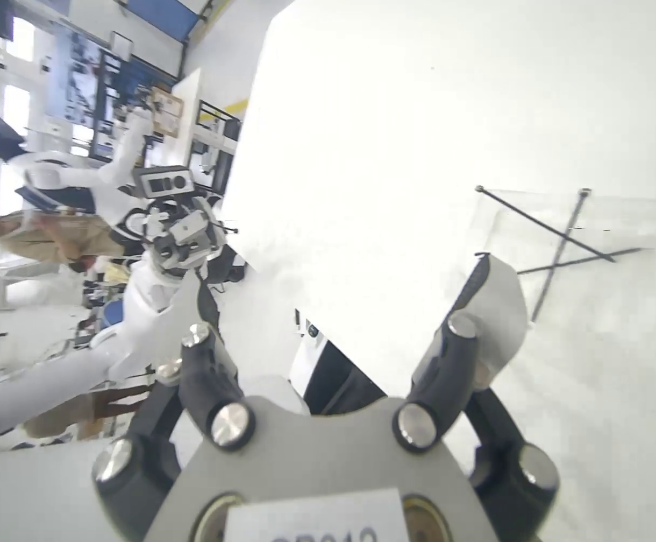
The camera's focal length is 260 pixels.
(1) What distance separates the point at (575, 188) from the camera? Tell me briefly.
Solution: That's 0.18m.
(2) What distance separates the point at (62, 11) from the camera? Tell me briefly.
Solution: That's 2.90m.
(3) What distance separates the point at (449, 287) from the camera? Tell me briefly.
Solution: That's 0.24m.
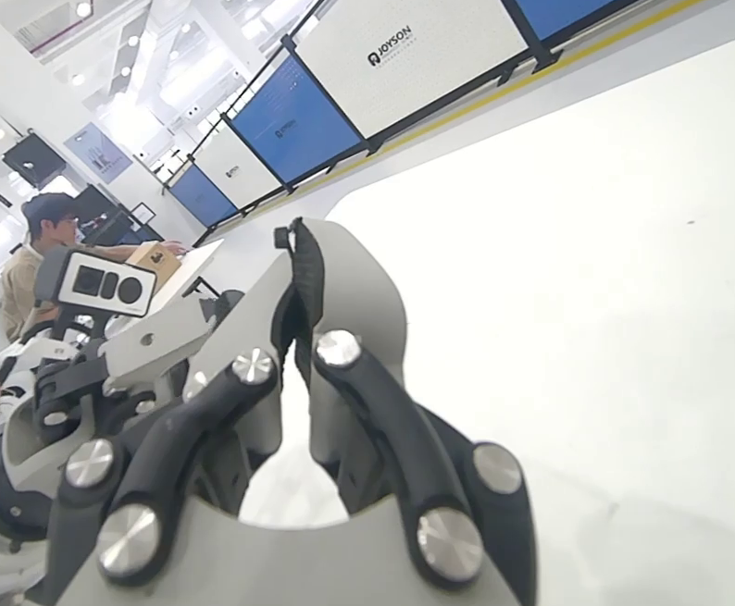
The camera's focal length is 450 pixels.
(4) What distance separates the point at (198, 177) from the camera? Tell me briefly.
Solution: That's 4.45m.
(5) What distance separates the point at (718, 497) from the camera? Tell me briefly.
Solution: That's 0.19m.
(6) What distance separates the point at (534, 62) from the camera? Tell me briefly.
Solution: That's 2.35m.
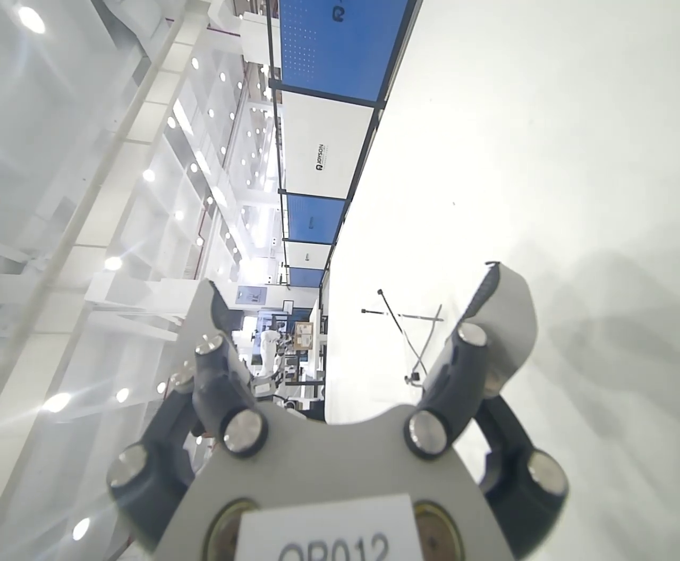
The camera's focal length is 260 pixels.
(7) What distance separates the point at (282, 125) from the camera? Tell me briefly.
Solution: That's 2.47m.
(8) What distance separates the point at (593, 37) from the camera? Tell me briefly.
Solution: That's 0.11m.
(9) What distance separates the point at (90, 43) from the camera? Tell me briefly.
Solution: That's 5.23m.
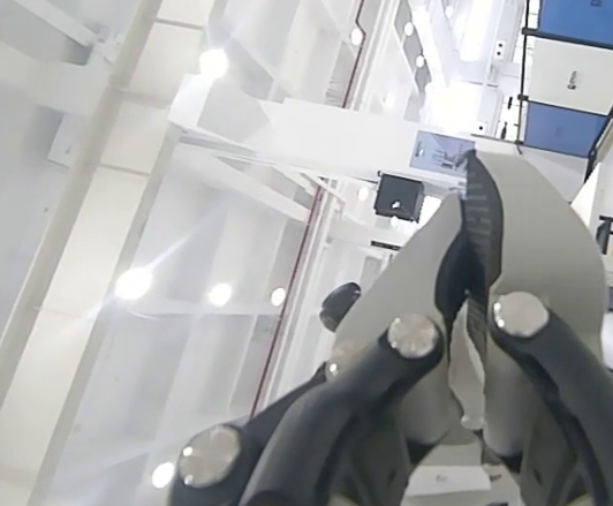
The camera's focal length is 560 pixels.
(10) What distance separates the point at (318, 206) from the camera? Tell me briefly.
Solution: That's 8.09m.
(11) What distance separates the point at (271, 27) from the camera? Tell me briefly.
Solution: That's 7.36m.
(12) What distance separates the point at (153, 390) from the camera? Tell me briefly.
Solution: That's 7.85m.
